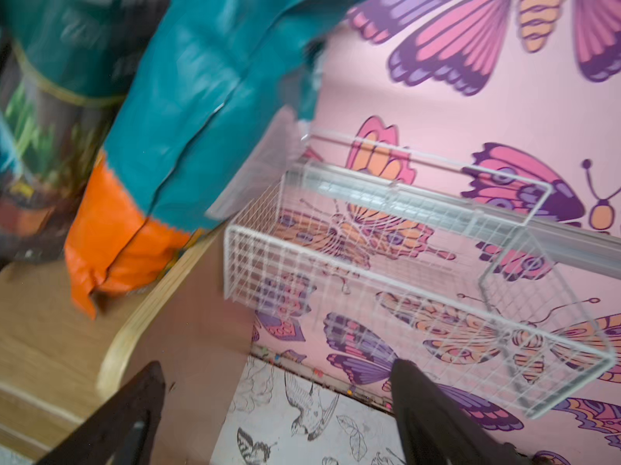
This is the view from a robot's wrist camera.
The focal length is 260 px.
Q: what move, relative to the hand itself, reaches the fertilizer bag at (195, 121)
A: left: 4.1 centimeters / up: 7.5 centimeters / forward: 6.9 centimeters
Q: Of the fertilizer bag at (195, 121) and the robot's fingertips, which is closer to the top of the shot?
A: the fertilizer bag at (195, 121)
